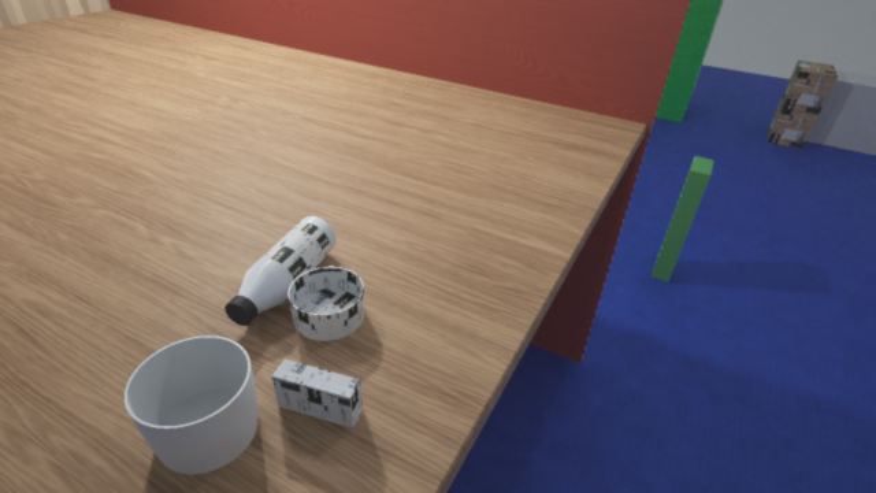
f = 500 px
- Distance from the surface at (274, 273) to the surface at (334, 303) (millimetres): 72 millimeters
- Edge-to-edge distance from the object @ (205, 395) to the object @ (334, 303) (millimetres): 81 millimeters
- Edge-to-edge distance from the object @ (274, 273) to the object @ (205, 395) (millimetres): 66 millimeters
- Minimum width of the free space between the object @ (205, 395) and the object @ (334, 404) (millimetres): 14 millimeters
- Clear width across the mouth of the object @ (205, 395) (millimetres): 86 millimeters
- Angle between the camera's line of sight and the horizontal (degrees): 36°
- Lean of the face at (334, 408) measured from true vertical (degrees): 0°
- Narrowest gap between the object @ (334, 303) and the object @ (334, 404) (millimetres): 62 millimeters
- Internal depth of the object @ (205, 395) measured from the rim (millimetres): 62 millimeters
